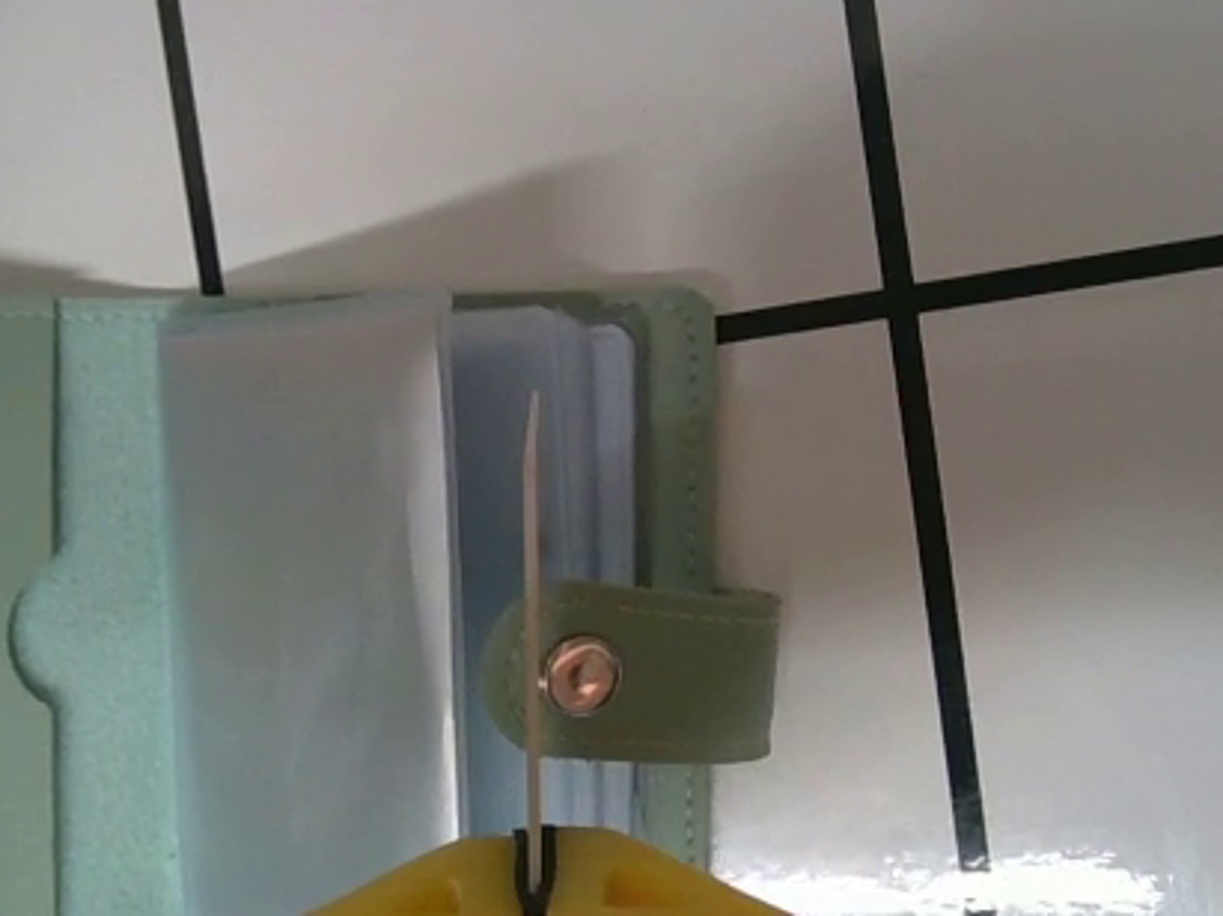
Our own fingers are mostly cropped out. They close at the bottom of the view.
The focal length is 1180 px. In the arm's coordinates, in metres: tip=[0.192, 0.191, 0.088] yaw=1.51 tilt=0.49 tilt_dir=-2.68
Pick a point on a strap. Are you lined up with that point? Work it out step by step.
Strap: pixel (694, 697)
Spot straight below the gripper: (638, 741)
Offset right in the image: about 0.006 m
Offset up in the image: about 0.003 m
Image right, in the arm's axes = (cos(yaw), sin(yaw)) = (cos(1.51), sin(1.51)) = (0.061, 0.998)
Image up, in the arm's axes = (-sin(yaw), cos(yaw)) = (-0.998, 0.061)
Move = offset right * image right + offset up * image up = 0.006 * (0.061, 0.998) + 0.003 * (-0.998, 0.061) = (-0.003, 0.006) m
Goal = tip + move = (0.192, 0.191) + (-0.003, 0.006) = (0.189, 0.197) m
Distance to move = sqrt((-0.003)^2 + 0.006^2) = 0.007 m
Lined up (within 0.02 m)? 0.007 < 0.02, so yes
